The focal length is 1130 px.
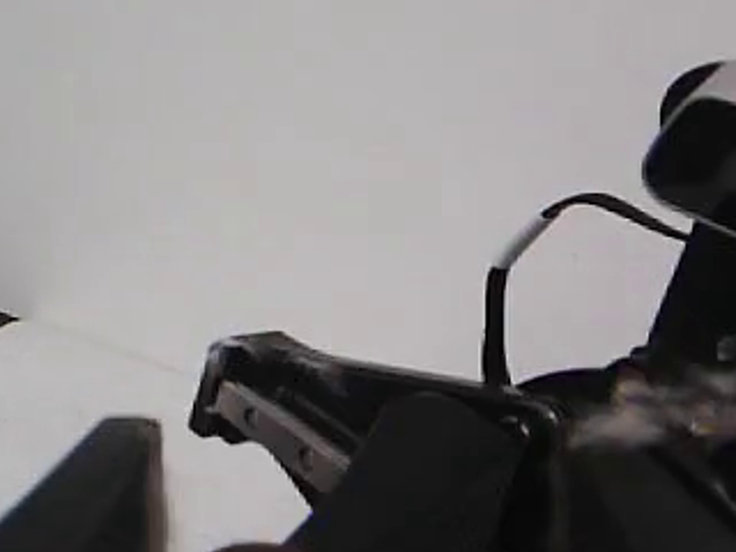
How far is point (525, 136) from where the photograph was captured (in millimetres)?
622

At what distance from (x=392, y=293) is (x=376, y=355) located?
1.84 inches

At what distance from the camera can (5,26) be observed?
707 mm

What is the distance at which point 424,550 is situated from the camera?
0.484 ft

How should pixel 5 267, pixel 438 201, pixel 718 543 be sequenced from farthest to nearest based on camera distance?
pixel 5 267, pixel 438 201, pixel 718 543

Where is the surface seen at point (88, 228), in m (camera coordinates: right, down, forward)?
(-0.188, -0.032, 0.758)

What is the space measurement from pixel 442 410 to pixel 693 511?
0.236ft

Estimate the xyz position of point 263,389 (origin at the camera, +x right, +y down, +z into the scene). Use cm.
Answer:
(-2.0, 2.1, 21.7)

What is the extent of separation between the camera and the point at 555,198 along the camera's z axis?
2.078 ft

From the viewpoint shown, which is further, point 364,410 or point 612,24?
point 612,24

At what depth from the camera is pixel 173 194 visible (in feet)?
2.369

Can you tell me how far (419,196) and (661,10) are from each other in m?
0.175

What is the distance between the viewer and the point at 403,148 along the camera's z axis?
65.1 cm

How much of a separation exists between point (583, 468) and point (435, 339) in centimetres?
59.2

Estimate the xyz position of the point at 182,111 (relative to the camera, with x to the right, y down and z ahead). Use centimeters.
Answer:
(-11.5, -10.2, 69.4)

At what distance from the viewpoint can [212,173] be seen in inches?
27.75

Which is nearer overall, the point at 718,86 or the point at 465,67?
the point at 718,86

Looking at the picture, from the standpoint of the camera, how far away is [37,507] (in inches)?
3.76

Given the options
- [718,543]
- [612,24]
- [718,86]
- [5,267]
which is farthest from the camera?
[5,267]

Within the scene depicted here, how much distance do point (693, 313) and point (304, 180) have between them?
0.496 m

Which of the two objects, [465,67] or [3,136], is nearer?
[465,67]

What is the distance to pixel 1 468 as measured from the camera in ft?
2.235

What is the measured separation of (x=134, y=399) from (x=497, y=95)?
1.101ft
